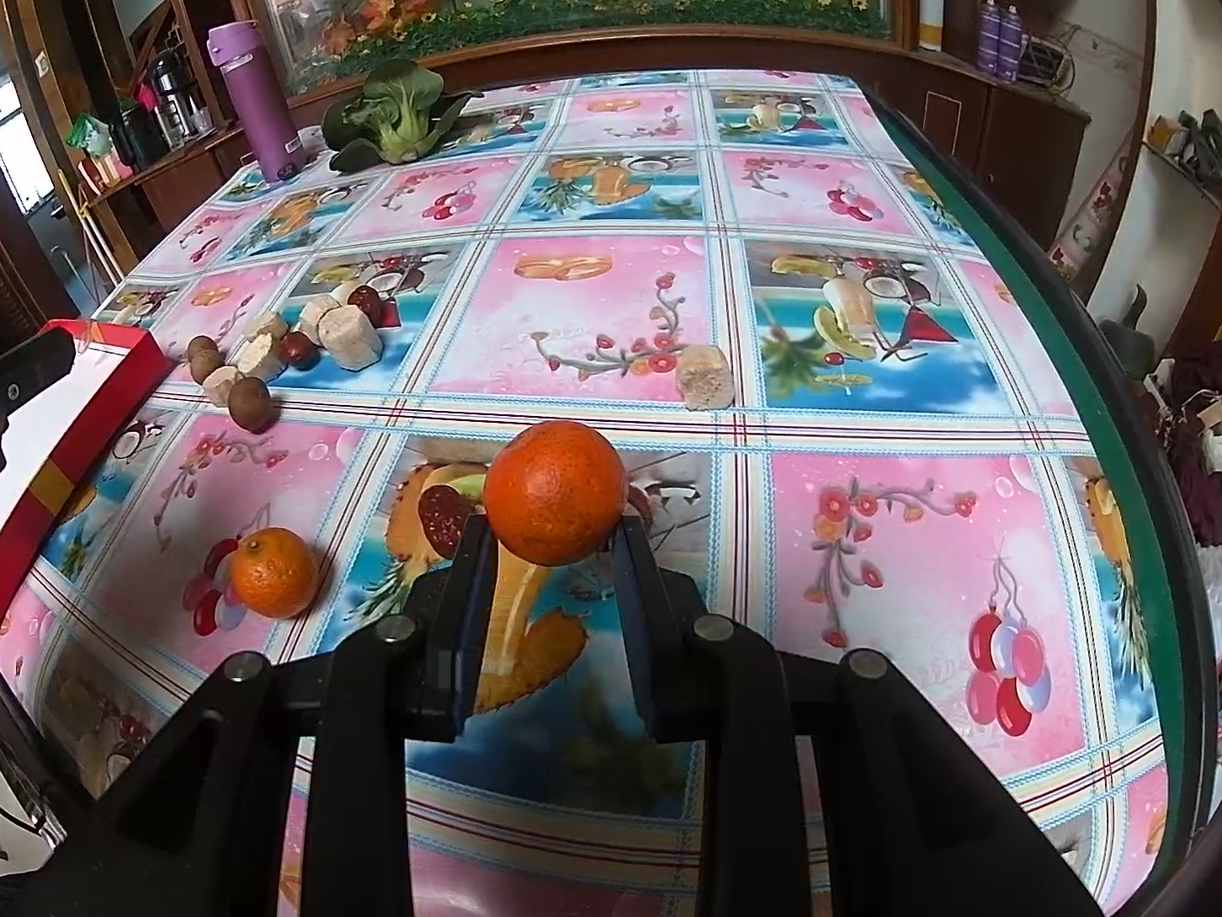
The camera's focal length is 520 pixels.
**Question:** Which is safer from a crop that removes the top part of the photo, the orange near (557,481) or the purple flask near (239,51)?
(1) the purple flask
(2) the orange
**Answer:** (2)

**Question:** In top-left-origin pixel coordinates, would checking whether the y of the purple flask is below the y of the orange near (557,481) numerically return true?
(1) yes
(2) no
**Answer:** (1)

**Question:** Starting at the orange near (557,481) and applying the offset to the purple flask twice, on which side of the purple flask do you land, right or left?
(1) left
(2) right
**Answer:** (1)

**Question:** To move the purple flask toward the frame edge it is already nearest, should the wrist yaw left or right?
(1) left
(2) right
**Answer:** (2)

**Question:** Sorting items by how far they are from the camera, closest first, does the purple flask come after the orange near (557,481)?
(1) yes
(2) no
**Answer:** (1)

